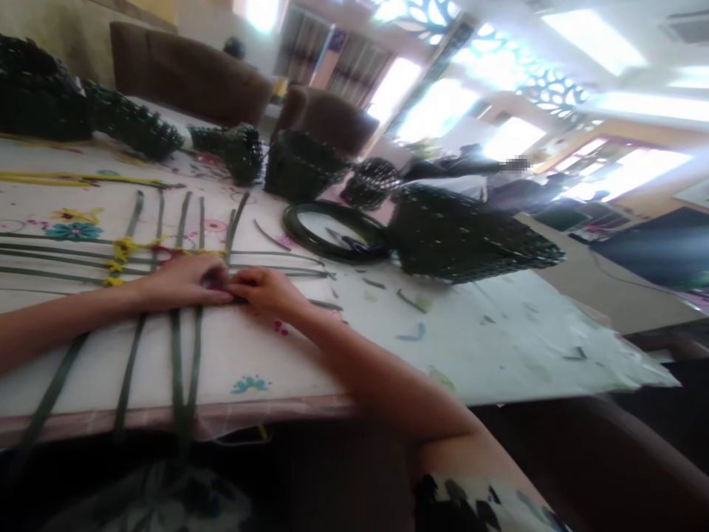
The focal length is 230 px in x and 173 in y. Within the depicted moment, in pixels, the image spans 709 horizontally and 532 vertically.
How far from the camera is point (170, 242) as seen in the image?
0.308 m

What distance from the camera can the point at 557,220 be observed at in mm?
2483

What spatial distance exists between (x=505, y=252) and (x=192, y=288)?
498 mm

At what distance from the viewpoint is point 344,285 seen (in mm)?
452

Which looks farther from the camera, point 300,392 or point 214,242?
point 214,242

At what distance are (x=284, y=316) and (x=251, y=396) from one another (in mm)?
112

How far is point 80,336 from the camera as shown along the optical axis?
0.497 feet

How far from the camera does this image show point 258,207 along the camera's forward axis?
522mm

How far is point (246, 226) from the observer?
1.434ft

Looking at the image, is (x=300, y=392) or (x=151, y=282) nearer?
(x=151, y=282)

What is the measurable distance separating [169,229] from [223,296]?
0.209 metres

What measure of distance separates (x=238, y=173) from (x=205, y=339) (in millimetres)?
556

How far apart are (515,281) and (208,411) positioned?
95.4 centimetres

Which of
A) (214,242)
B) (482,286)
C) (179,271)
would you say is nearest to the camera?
(179,271)

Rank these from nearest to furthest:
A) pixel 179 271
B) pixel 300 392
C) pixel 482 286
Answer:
pixel 179 271 → pixel 300 392 → pixel 482 286

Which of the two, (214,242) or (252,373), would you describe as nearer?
(252,373)

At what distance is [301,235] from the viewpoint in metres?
0.479

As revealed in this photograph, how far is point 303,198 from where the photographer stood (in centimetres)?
60.4

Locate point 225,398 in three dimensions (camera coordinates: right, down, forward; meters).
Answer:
(-0.124, 0.175, 0.198)

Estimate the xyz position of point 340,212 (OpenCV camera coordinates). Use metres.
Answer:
(-0.040, -0.193, 0.652)

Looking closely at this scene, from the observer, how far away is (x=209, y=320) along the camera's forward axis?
24.4 cm

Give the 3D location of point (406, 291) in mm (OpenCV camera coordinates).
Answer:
(103, 71, 544)

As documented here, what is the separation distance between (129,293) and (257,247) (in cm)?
24.6
